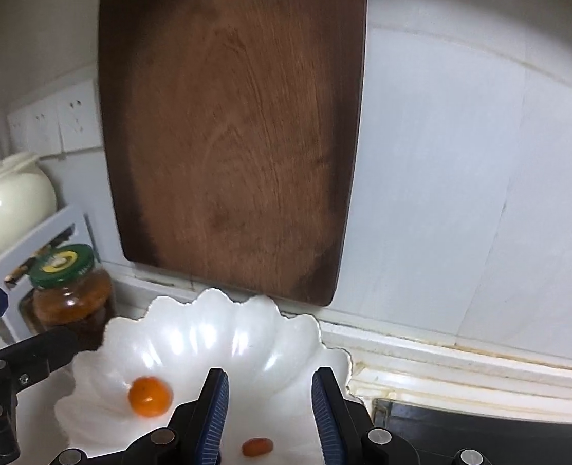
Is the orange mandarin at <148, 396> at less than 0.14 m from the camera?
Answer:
No
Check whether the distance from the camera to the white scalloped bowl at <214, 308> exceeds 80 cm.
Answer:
No
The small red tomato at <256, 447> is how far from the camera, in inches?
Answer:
9.2 in
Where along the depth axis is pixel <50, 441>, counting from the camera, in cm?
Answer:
21.8 cm
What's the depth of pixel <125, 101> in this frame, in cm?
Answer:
27.8 cm
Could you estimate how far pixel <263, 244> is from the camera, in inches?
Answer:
11.9 in
